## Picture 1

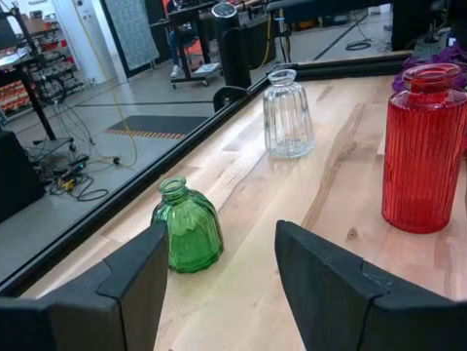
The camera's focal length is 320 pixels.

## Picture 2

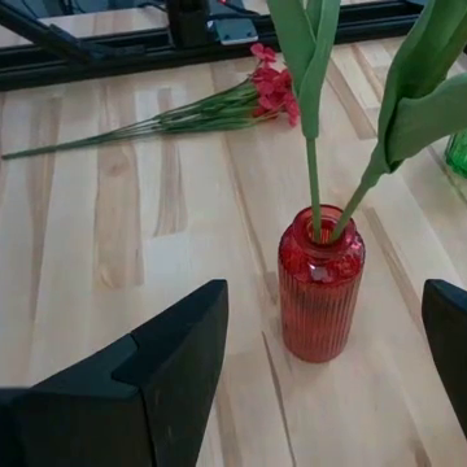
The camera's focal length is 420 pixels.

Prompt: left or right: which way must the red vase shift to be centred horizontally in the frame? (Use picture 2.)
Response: left

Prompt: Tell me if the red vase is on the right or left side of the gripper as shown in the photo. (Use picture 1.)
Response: right

